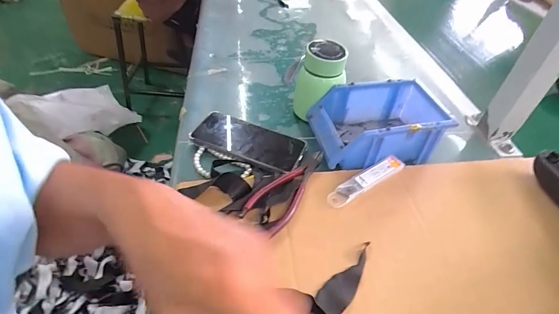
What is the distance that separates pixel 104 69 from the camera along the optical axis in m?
2.076

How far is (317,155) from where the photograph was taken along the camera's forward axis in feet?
1.486

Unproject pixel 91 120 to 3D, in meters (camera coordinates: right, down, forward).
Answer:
(-0.814, -0.157, 1.381)

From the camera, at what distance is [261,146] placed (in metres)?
0.471

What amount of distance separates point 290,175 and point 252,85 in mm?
265

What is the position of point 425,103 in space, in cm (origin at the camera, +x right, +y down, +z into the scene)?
(24.8, -9.1, 54.3)

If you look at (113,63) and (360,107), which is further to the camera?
(113,63)

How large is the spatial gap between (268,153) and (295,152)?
0.040 meters

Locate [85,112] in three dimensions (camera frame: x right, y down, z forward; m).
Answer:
(-0.827, -0.189, 1.362)

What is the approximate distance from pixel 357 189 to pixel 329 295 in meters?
0.141

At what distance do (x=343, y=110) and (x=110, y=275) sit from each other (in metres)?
0.914

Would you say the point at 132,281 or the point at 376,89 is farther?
the point at 132,281

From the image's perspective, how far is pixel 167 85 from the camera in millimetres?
2105

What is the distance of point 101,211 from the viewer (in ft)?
0.646

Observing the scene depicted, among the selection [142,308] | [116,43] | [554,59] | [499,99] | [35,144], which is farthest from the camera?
[116,43]

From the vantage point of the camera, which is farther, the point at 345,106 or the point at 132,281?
the point at 132,281

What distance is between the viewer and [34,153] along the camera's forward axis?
261mm

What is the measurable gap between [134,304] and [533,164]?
106.9 centimetres

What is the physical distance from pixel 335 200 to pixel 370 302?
125 millimetres

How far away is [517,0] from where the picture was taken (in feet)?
4.176

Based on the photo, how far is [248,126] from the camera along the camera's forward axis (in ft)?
1.643

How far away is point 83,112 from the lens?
1.361m

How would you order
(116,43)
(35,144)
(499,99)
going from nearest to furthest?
(35,144), (499,99), (116,43)
